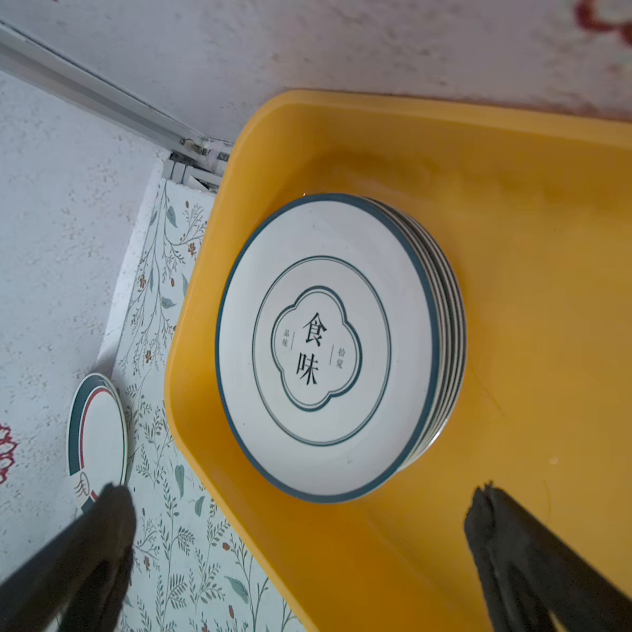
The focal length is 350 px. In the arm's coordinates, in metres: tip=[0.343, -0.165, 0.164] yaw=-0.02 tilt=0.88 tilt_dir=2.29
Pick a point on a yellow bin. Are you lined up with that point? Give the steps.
Yellow bin: at (630, 242)
Where the gripper would land if lowered vertically: (464, 427)
Error right in the image ≈ 0.081 m
Error up in the image ≈ 0.088 m
Image right, in the arm's axes = (cos(yaw), sin(yaw)) = (cos(-0.02), sin(-0.02)) = (1.000, -0.020)
Image up, in the arm's axes = (-sin(yaw), cos(yaw)) = (0.020, 1.000)
Move = error right × image right + error up × image up = 0.081 × (1.000, -0.020) + 0.088 × (0.020, 1.000) = (0.083, 0.086) m
Target = tip + move = (0.343, -0.165) + (0.083, 0.086) = (0.426, -0.079) m
Distance to move = √(0.083² + 0.086²) = 0.120 m
Lined up (within 0.02 m)? 0.120 ≥ 0.02, so no
